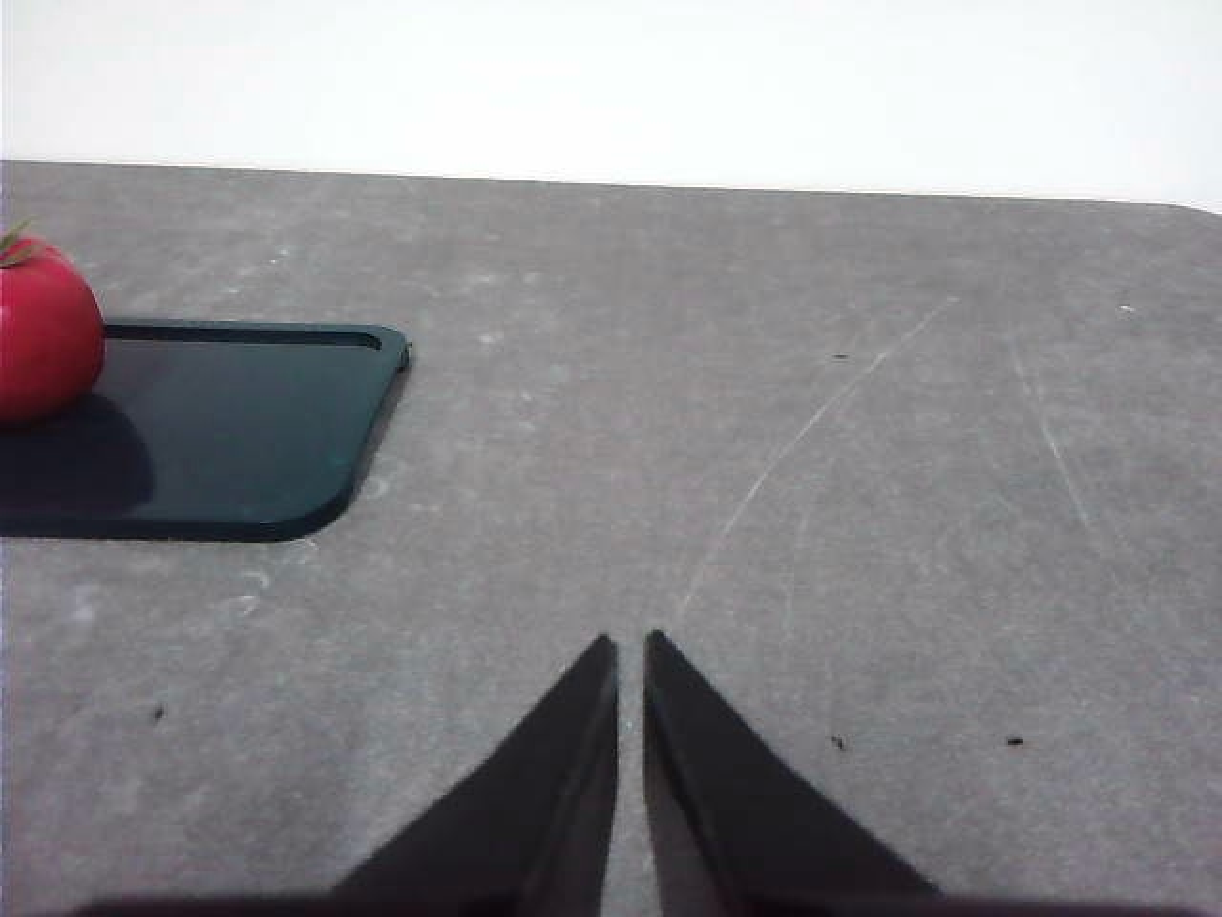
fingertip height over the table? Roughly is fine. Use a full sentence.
The tool tip's height over the table is 112 millimeters.
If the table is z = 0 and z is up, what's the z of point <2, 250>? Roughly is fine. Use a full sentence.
Relative to the table, the height of point <2, 250> is 71 millimeters.
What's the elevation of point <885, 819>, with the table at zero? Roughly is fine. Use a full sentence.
Measured up from the table, point <885, 819> is at 0 millimeters.
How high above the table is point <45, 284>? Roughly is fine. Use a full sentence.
Relative to the table, the height of point <45, 284> is 62 millimeters.
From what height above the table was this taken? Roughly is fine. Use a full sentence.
The lens's height over the table is 206 millimeters.
